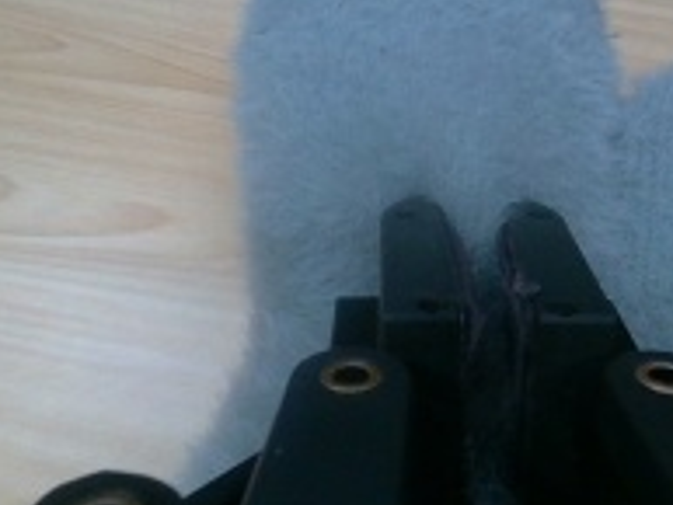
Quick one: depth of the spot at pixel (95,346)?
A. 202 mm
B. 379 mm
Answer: A
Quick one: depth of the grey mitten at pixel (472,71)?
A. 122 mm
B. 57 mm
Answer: A
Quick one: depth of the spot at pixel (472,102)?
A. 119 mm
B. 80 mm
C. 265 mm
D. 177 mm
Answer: A
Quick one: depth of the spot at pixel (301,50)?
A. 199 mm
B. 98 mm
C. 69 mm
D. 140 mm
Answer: D
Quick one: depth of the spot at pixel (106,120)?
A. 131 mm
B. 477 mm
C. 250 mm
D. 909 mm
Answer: C
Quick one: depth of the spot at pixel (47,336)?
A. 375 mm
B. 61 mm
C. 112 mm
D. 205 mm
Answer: D
